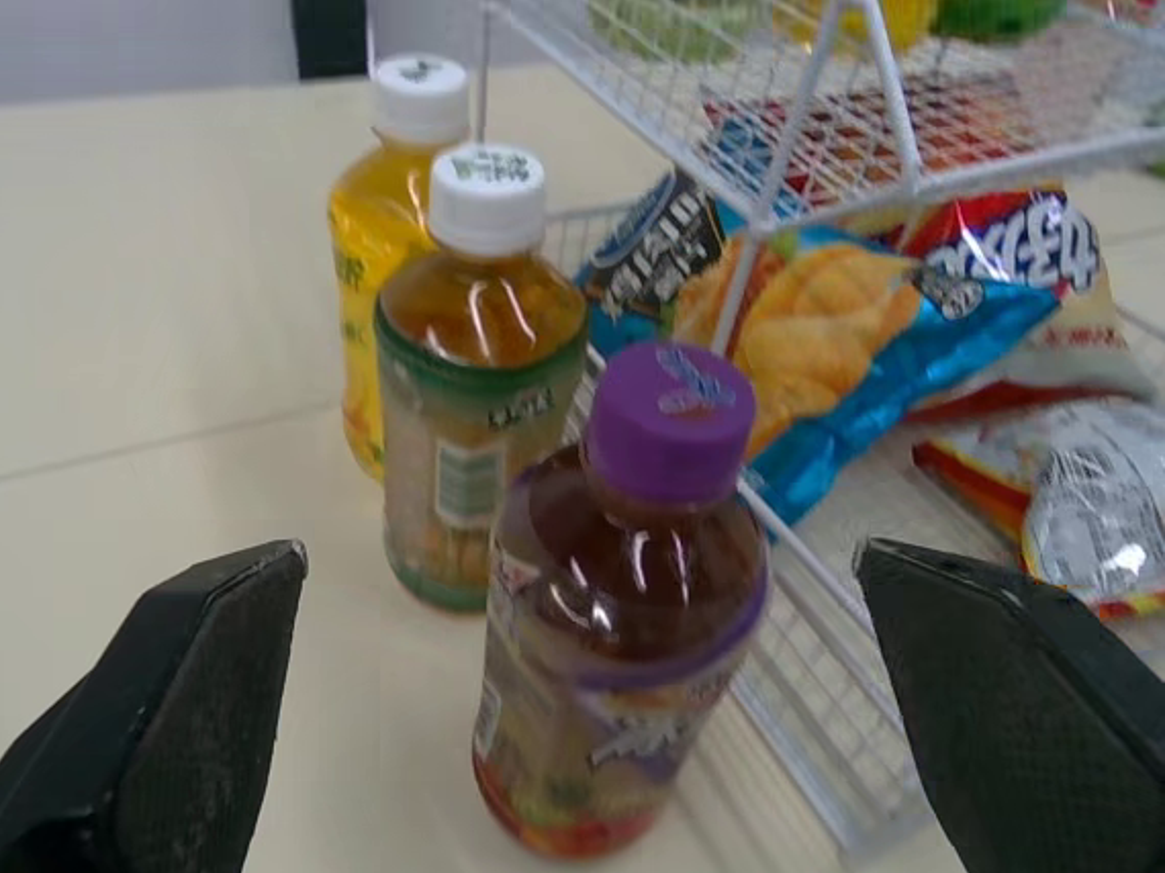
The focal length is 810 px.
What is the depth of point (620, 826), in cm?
22.5
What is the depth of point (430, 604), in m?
0.30
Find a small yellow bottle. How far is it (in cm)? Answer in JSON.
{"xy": [422, 93], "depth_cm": 23.9}
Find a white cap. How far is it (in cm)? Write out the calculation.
Pixel: (485, 189)
Opposite edges: (430, 200), (544, 200)
Apparent size = 544 − 430 = 114 px
Actual size ≈ 2.9 cm
Depth = focal length × actual size ÷ apparent size = 810 × 2.9 ÷ 114 = 20.6 cm
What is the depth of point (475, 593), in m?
0.29
